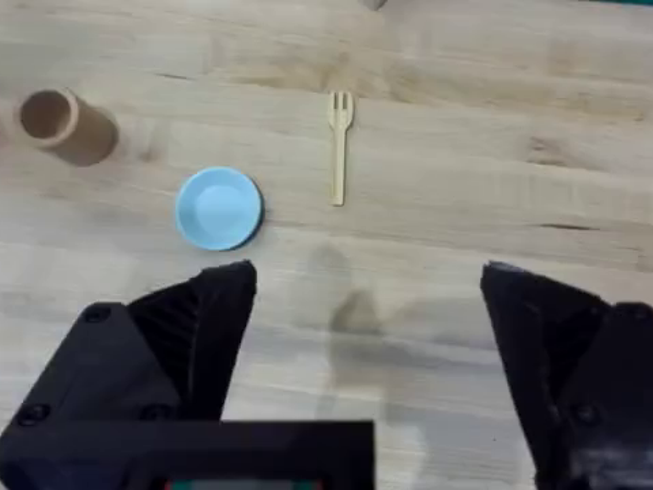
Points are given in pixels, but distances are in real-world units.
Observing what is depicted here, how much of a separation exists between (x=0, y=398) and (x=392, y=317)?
36.0 cm

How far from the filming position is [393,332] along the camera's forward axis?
449 mm

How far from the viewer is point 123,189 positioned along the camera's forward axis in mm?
489

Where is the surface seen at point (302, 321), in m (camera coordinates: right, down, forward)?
(-0.021, 0.070, 0.457)

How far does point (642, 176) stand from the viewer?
446 mm

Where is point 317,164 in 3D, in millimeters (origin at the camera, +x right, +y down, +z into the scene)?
(-8, -77, 475)

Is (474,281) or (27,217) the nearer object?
(474,281)

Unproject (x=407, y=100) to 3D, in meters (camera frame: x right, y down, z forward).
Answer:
(0.079, -0.141, 0.476)

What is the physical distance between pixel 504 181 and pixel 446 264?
96 millimetres

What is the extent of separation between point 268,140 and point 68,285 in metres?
0.23

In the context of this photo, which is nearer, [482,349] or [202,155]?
[482,349]

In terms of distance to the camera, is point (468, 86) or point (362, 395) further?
point (468, 86)

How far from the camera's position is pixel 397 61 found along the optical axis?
482 millimetres

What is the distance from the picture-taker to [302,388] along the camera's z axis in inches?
17.72

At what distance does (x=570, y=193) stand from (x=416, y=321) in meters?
0.19

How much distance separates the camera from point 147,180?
48.8 cm

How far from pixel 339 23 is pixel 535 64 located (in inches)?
7.77

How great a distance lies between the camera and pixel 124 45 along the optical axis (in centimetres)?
50.9

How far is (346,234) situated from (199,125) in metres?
0.18

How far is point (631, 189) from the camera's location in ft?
1.46

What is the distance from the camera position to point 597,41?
0.47 m
